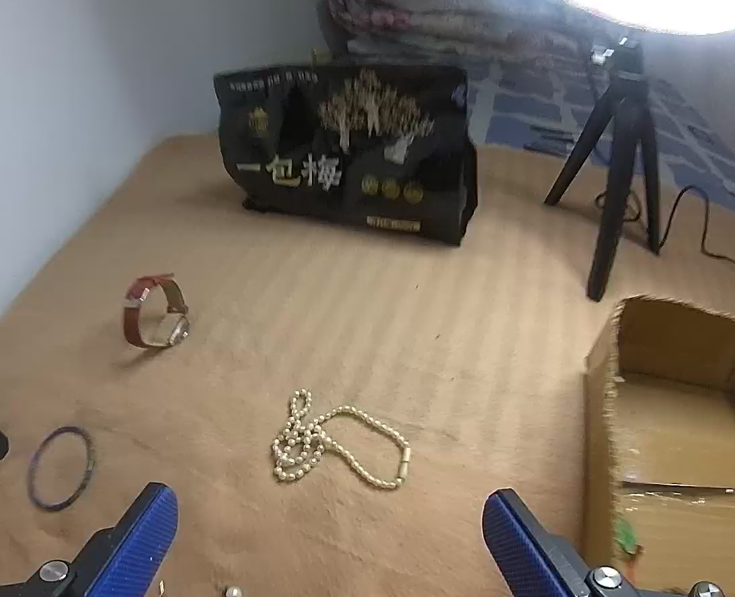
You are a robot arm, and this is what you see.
Less than 40 cm from the camera: is that where the point at (524,284) is? True or false?
True.
Is the point at (100,114) nearer to the point the photo was taken from than the point at (591,261)? True or false?
False.
When you look at this picture and think about how far things are from the camera, which would you say is nearer, the point at (200,483) or the point at (39,109)? Answer in a sentence.
When the point at (200,483) and the point at (39,109) are compared by distance to the camera, the closer is the point at (200,483).
The point at (17,187) vs the point at (389,460): is the first one farther from the camera? True or false?
True.
Could you tell me how far apart the point at (591,261) and the point at (100,114) really are? Answer in a sentence.
The direct distance between the point at (591,261) and the point at (100,114) works out to 62.8 cm.
What's the distance between the point at (524,284) and the point at (389,460)? Answer in a sentence.
The estimated distance from the point at (389,460) to the point at (524,284) is 17.6 cm.
Not the pixel distance, the real one: how far is the point at (17,187) from the point at (39,109)? Answer in a sentence.
The segment joining the point at (17,187) and the point at (39,109) has a length of 10.7 cm.
